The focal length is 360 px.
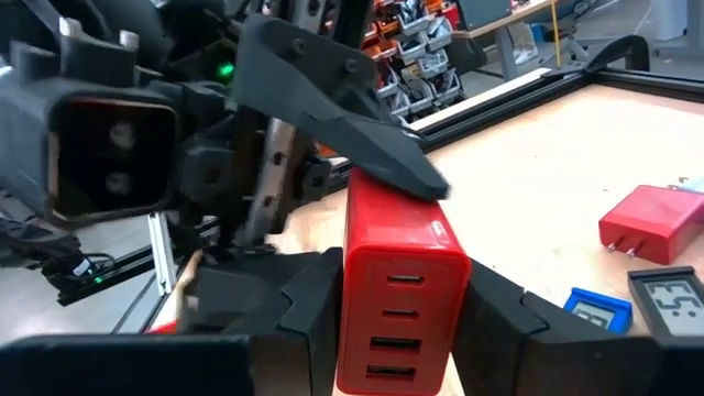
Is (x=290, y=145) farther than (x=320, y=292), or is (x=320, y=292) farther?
(x=290, y=145)

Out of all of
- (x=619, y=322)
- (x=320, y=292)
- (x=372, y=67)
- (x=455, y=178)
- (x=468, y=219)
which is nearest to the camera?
(x=320, y=292)

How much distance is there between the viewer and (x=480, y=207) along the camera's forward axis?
0.399 meters

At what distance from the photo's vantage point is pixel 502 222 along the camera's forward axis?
361mm

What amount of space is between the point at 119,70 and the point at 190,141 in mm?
35

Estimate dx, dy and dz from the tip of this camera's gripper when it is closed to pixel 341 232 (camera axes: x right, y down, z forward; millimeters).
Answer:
(-27, 25, 367)

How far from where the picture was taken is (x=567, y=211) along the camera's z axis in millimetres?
336

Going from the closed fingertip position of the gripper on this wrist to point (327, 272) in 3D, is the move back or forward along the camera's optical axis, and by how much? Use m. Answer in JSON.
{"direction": "back", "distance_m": 0.024}

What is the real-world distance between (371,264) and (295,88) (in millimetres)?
61

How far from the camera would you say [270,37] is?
11.3cm

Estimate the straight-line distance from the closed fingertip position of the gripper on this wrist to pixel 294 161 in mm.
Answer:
69

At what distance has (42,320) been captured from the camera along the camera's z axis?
9.176 ft

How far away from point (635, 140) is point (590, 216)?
143 mm

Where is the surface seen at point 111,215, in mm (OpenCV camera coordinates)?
(-87, 5, 127)

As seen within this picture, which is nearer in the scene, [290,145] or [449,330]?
[449,330]

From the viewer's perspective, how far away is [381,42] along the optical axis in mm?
2074

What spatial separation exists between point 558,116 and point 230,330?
1.864 feet

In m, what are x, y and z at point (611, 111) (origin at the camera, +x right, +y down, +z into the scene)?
(0.337, -0.116, 0.463)

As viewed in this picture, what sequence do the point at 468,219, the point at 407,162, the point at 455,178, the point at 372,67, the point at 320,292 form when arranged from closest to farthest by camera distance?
the point at 320,292 < the point at 407,162 < the point at 372,67 < the point at 468,219 < the point at 455,178

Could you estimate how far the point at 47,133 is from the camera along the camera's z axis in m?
0.105

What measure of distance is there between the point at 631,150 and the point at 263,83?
16.44 inches

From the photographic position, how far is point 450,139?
576mm

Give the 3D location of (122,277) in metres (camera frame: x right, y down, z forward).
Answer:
(-0.420, 0.141, 0.644)

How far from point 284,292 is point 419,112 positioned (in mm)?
2191

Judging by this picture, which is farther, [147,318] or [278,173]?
[147,318]

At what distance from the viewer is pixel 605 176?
35.6 cm

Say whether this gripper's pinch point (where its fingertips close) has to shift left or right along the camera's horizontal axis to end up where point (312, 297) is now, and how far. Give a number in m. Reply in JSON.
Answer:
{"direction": "left", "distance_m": 0.019}
